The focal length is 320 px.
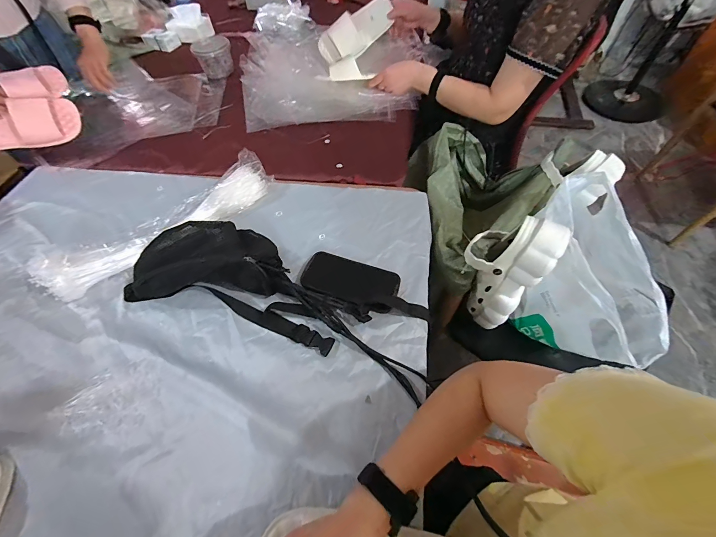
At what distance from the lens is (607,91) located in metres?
1.93

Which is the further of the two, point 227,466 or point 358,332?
point 358,332

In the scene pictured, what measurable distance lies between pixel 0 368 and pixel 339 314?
0.52 meters

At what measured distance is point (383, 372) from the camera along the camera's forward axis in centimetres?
47.0

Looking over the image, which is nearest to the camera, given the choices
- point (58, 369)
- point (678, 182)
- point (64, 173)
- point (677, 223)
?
point (58, 369)

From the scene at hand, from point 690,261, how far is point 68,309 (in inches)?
78.89

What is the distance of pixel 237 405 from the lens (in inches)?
17.67

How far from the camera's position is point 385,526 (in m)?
0.29

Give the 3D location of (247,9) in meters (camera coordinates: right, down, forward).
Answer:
(-0.441, -1.032, 1.270)

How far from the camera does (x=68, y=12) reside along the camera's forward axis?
0.85 metres

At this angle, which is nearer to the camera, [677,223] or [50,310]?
[50,310]

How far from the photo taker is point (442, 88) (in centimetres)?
80.7

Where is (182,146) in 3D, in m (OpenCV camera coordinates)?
(-0.441, -0.308, 0.803)

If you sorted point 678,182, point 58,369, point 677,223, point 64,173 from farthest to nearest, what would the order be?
point 678,182 → point 677,223 → point 64,173 → point 58,369

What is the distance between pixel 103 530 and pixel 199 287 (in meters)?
0.34

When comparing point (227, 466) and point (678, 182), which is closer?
point (227, 466)

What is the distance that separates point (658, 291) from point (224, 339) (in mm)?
719

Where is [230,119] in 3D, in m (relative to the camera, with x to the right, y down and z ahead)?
(-0.344, -0.402, 0.861)

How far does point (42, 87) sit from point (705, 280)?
2.22 m

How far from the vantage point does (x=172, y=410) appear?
0.45 meters

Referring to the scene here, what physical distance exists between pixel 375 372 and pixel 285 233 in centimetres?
32.1

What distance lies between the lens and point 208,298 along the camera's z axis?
0.56 metres

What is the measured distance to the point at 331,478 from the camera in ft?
1.30
